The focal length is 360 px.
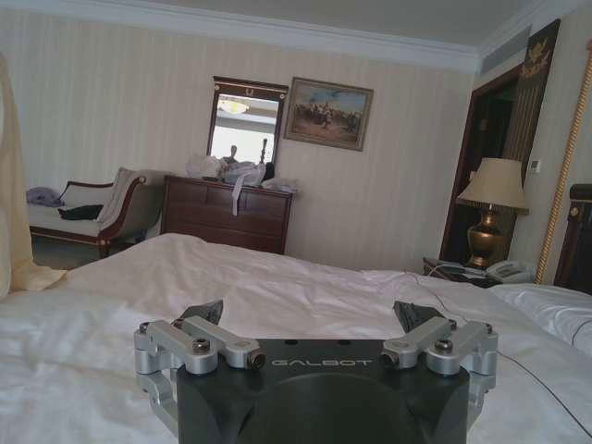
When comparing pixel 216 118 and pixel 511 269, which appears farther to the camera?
pixel 216 118

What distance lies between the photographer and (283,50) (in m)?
3.598

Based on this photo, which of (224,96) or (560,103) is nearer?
(560,103)

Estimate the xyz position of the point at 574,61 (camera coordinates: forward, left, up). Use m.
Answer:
(2.137, -1.681, 0.972)

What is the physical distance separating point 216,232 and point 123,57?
2.096m

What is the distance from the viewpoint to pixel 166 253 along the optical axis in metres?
1.478

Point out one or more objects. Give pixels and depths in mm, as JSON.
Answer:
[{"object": "dresser", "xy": [228, 210], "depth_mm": 3296}]

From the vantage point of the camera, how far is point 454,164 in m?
3.643

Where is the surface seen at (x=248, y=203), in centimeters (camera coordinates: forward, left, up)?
(328.3, 39.5, 18.8)

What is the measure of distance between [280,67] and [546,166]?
2.501 m

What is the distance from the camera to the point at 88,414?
1.675ft

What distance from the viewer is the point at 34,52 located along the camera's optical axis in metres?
3.713

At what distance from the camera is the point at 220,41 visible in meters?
3.616

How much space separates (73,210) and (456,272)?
3117 mm

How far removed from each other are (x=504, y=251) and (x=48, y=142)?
14.434 feet

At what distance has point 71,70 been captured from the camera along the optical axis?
3.718m

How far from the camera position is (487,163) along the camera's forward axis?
92.13 inches

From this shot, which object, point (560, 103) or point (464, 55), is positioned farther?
point (464, 55)
